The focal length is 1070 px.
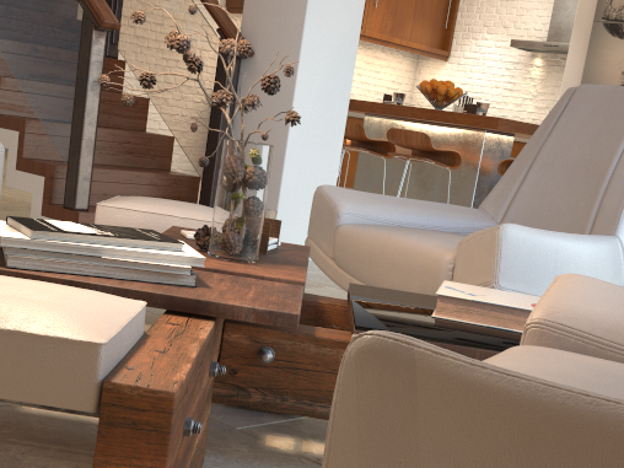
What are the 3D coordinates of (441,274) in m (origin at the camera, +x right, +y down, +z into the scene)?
(0.38, 0.12, 3.16)

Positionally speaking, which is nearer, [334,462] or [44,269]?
[334,462]

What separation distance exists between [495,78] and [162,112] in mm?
7383

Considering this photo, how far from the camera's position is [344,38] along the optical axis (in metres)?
5.76

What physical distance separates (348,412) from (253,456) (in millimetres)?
1299

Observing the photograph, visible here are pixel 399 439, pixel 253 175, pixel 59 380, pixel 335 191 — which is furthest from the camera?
pixel 335 191

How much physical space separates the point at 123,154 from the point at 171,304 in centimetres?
401

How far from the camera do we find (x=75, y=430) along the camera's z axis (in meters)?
2.30

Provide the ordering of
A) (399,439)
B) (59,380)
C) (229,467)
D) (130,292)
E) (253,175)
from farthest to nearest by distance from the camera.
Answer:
1. (253,175)
2. (229,467)
3. (130,292)
4. (59,380)
5. (399,439)

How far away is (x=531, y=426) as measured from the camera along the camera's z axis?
985 millimetres

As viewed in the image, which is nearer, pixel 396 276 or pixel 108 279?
pixel 108 279

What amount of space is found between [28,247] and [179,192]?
3.89m

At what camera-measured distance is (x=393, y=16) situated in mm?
12296

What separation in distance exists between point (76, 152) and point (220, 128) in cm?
92

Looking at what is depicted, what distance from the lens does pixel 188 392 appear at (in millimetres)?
1587

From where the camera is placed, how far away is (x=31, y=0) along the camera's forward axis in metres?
5.40

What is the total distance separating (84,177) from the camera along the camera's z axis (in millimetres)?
5125

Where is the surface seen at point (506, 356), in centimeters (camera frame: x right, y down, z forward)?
(29, 18, 160)

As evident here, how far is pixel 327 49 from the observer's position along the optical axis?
5669mm

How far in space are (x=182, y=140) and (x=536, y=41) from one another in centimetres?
688

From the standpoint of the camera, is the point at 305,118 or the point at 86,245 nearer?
the point at 86,245

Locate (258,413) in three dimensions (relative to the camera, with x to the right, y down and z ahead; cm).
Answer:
(-13, 45, 267)

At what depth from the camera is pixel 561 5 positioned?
11930 millimetres
